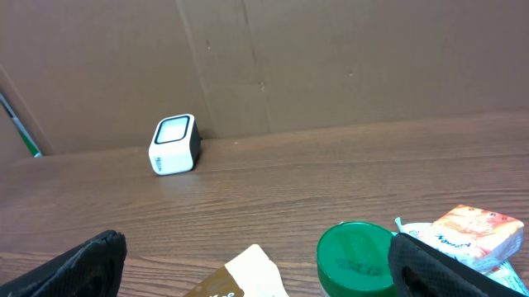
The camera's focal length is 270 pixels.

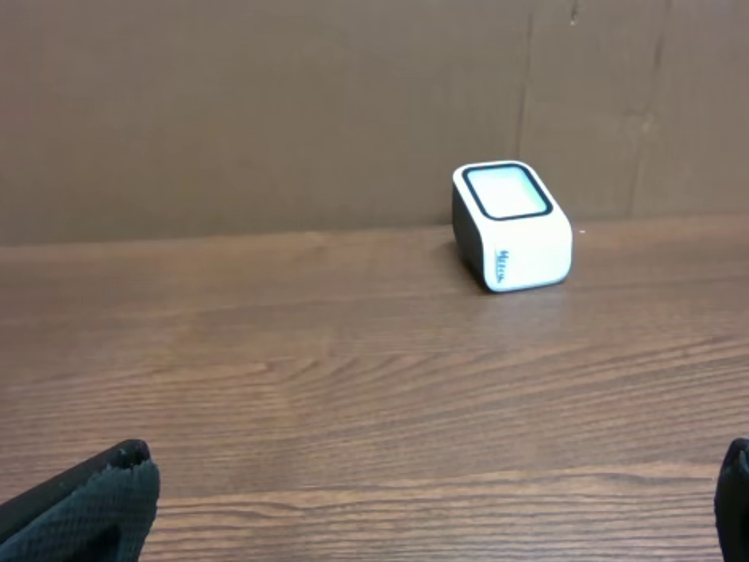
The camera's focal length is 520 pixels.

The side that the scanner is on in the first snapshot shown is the left.
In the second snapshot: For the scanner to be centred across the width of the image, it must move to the left.
